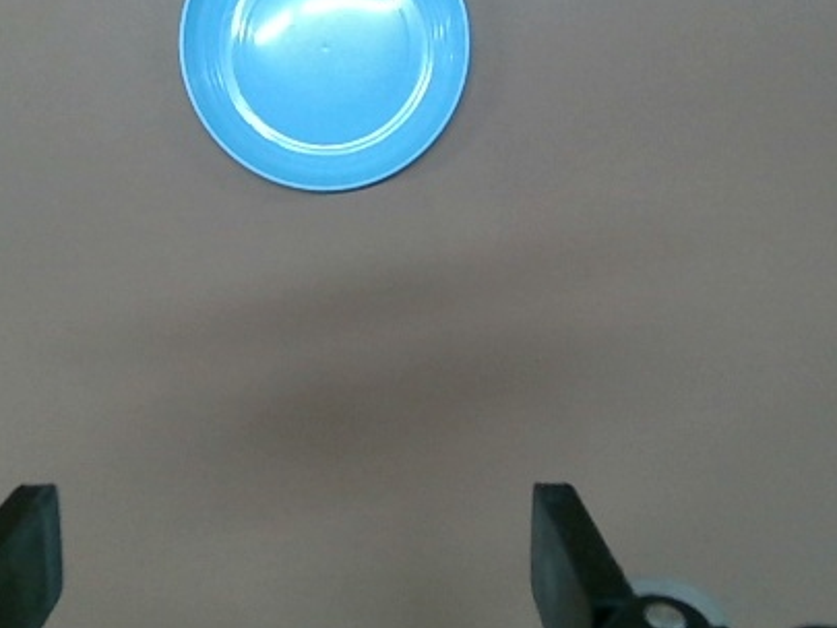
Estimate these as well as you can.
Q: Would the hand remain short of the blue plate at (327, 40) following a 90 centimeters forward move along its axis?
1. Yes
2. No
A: 2
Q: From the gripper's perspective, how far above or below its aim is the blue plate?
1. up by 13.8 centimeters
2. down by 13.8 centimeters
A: 1
